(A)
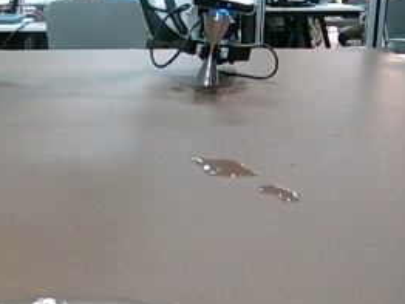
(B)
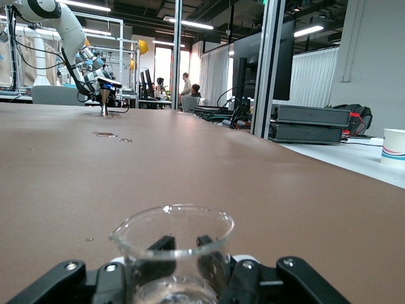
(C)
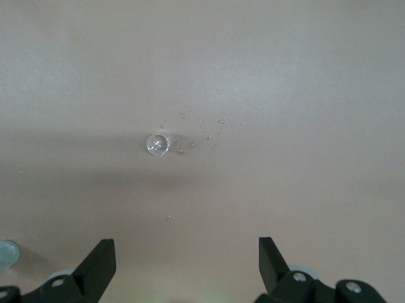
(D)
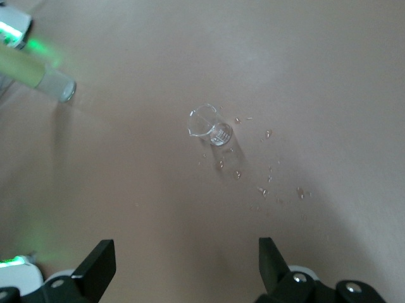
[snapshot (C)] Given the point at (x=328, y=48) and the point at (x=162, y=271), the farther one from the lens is the point at (x=162, y=271).
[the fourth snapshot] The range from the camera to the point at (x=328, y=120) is 325 mm.
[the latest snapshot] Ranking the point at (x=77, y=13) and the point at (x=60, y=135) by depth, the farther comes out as the point at (x=77, y=13).
